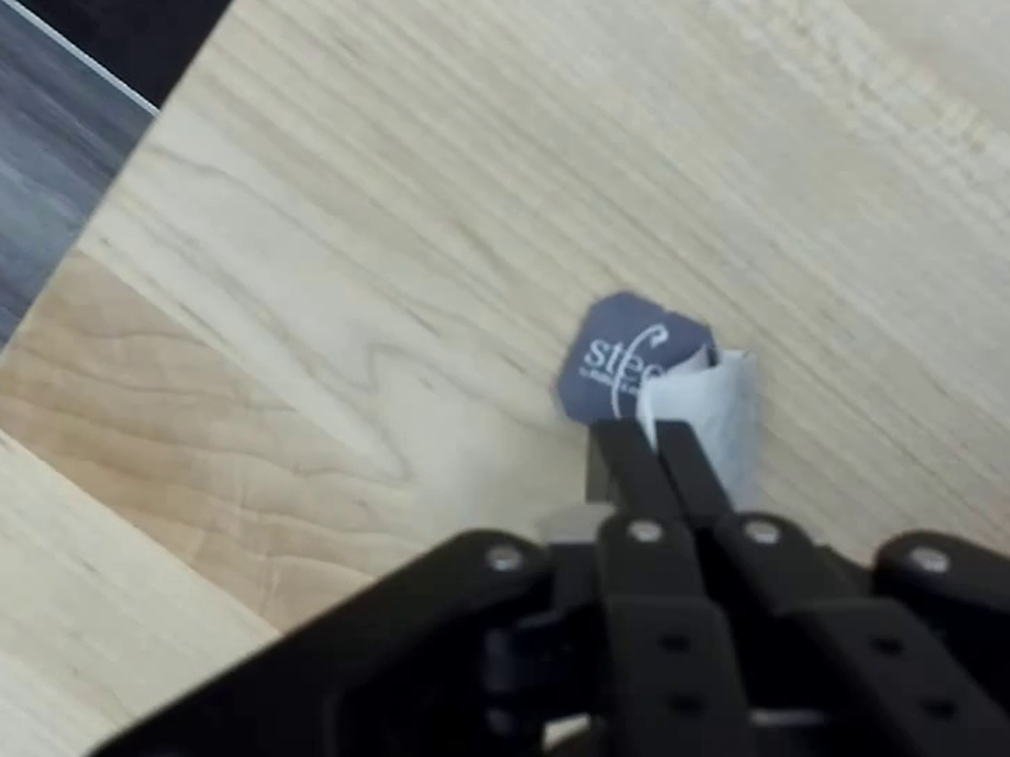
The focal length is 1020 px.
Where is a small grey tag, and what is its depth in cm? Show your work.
Location: (639, 338)
Edge pixels: (562, 407), (667, 311)
Size in pixels = √((667 - 562)² + (407 - 311)²) = 142 px
Actual size ≈ 2.8 cm
Depth = focal length × actual size / size in pixels = 1020 × 2.8 / 142 = 20.1 cm
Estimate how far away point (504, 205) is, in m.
0.198
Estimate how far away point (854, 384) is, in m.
0.202
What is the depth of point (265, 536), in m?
0.216
